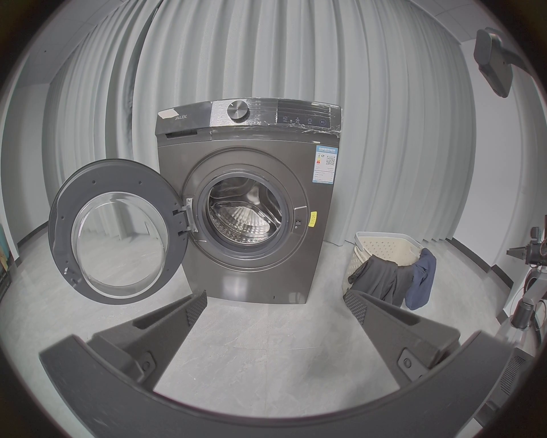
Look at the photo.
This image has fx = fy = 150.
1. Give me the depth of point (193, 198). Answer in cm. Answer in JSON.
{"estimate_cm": 48.4}
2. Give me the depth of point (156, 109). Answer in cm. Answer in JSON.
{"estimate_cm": 72.5}
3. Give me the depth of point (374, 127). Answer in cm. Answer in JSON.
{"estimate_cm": 84.4}
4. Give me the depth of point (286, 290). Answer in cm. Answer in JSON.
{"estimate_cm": 63.3}
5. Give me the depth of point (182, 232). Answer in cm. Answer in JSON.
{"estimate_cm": 47.9}
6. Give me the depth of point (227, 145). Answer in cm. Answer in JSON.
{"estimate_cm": 40.2}
